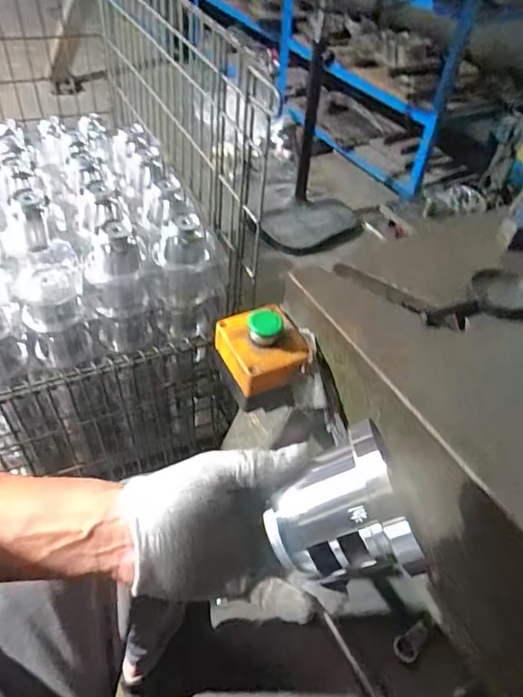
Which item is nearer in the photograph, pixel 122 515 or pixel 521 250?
pixel 122 515

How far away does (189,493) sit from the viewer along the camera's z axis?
0.294 meters

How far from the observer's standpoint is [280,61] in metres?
2.298

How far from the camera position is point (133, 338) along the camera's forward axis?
85.9 cm

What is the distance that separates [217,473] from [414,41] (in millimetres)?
1990

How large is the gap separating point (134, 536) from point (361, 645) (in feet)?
2.867

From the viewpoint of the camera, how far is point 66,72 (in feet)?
7.933

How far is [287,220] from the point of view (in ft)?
6.194

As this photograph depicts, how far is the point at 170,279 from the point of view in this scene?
79.6cm

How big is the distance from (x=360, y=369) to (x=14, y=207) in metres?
0.594

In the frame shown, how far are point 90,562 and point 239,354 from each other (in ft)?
0.774

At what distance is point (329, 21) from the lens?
1924 mm

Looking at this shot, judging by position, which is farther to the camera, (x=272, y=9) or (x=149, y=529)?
(x=272, y=9)

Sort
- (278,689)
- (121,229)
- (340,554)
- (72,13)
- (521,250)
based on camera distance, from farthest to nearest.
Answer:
(72,13), (278,689), (121,229), (521,250), (340,554)

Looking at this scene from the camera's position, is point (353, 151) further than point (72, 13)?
No

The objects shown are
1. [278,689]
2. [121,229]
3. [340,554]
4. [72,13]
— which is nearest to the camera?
[340,554]

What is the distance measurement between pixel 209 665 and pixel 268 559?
77.1cm

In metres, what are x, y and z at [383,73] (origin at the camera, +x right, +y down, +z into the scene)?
(0.436, -0.987, 1.804)

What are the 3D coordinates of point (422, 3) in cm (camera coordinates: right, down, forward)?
(48.6, -104.0, 151.5)

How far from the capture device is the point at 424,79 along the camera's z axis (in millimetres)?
1668

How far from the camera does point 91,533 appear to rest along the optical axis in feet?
0.991

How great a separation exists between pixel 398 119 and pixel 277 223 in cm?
69.8

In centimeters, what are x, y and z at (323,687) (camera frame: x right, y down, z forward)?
(11.1, 61.2, 90.7)
